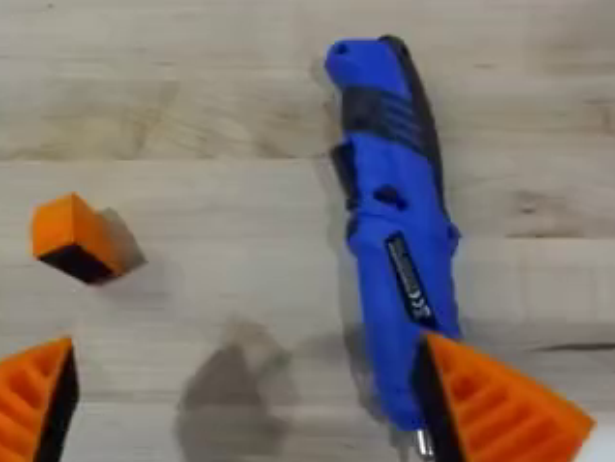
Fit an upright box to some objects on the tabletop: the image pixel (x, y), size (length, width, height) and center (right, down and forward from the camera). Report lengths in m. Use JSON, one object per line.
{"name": "orange cube", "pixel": [66, 234], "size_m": [0.033, 0.026, 0.084], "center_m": [-0.113, 0.007, 0.350]}

